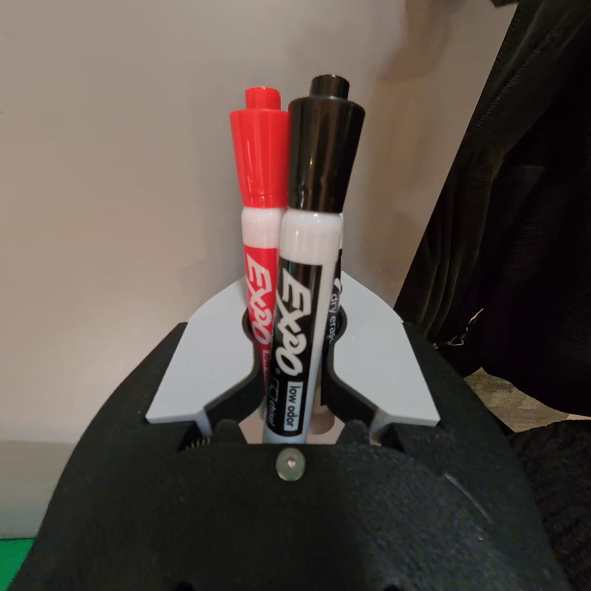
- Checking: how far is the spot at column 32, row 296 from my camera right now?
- 4.9 inches.
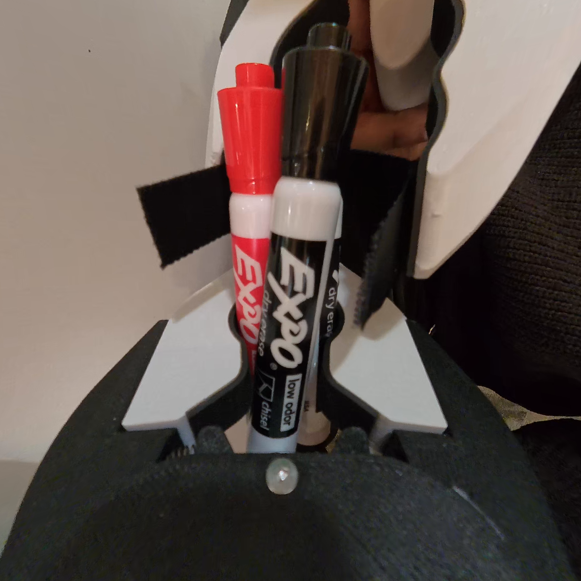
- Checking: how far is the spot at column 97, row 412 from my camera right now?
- 2.5 inches.
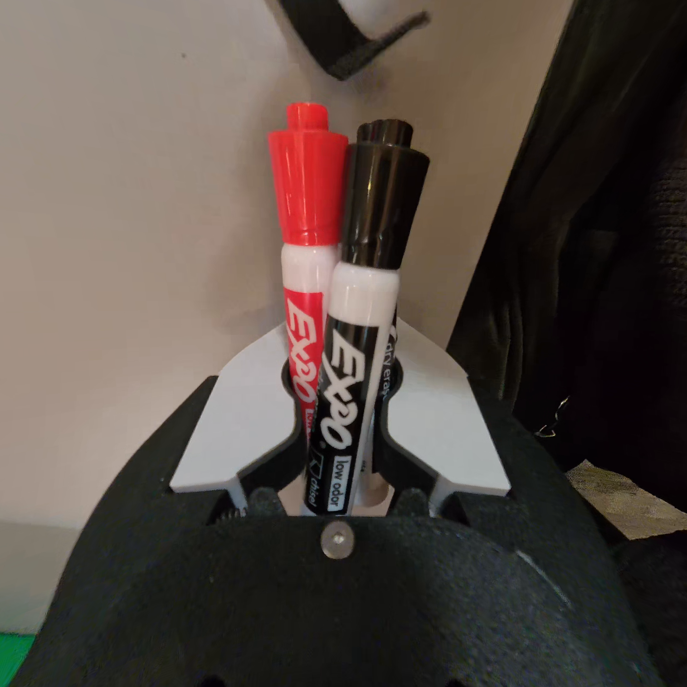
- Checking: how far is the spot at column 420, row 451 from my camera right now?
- 2.7 inches.
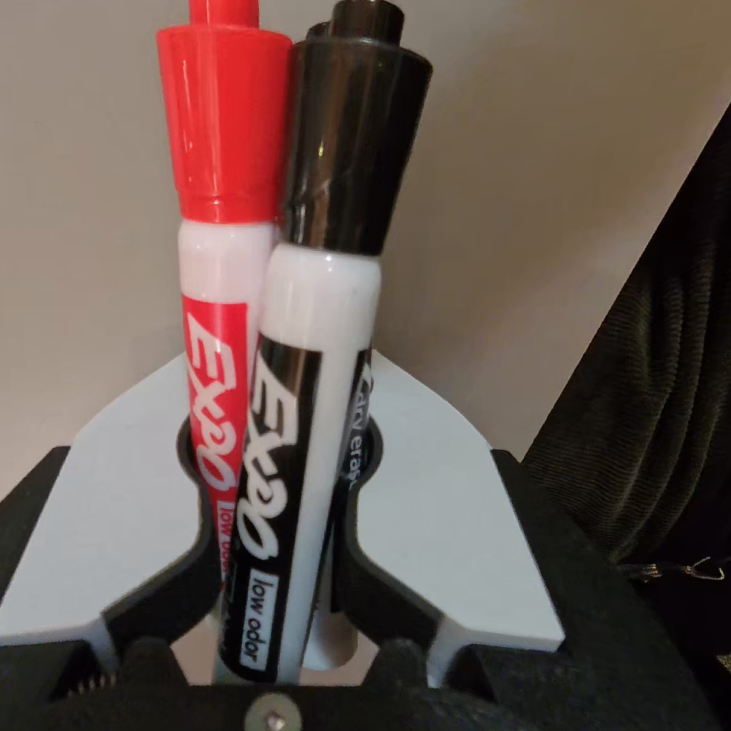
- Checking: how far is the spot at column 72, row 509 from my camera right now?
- 2.8 inches.
